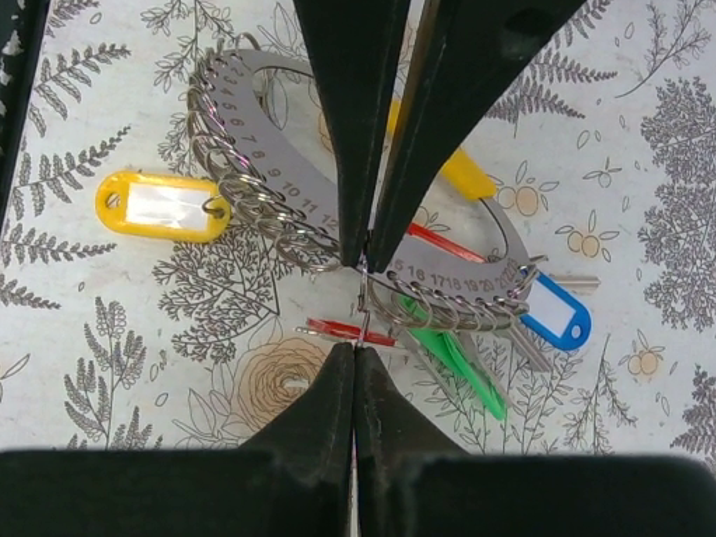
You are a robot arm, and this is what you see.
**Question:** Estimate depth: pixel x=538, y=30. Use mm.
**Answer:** 83 mm

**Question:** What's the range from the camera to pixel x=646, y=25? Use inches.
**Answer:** 10.2 in

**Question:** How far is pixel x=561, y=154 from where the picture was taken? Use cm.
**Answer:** 24.3 cm

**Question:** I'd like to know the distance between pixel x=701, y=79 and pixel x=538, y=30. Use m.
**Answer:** 0.236 m

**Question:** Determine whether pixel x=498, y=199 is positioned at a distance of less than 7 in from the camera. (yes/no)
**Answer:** no

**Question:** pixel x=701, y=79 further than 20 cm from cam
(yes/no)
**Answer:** yes

